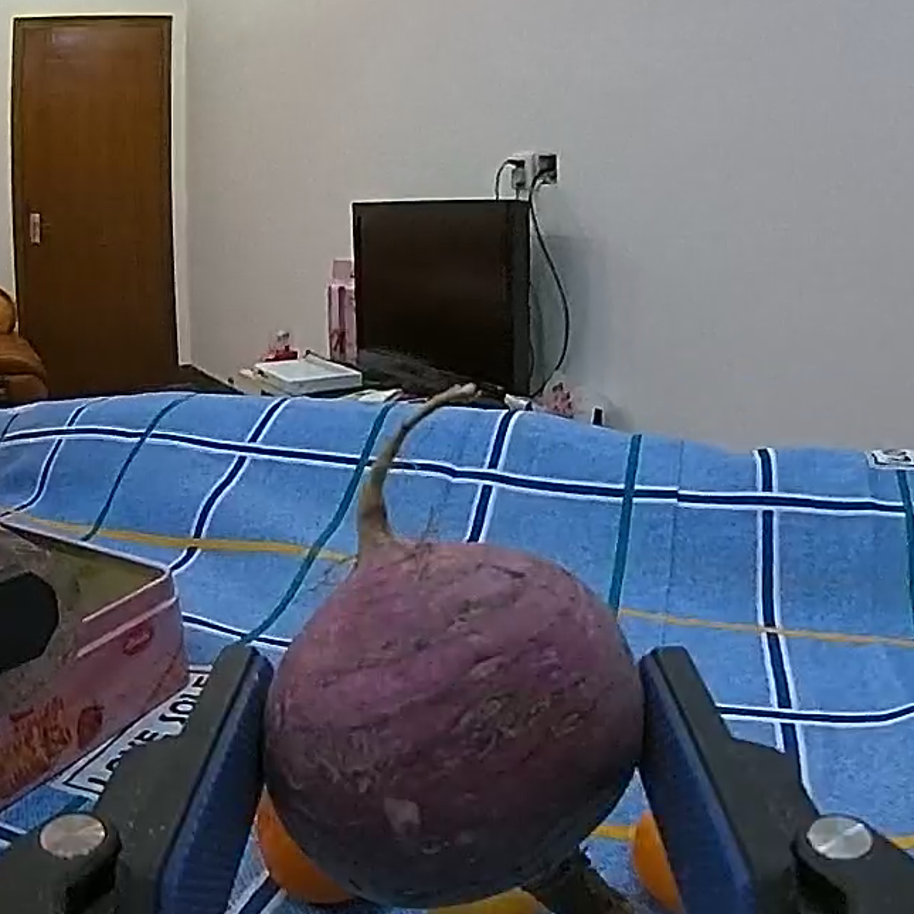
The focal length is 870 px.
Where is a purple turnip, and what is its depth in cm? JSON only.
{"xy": [457, 709], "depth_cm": 9.2}
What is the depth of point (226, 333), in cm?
396.4
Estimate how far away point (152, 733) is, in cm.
30.0
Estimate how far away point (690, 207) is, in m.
1.604
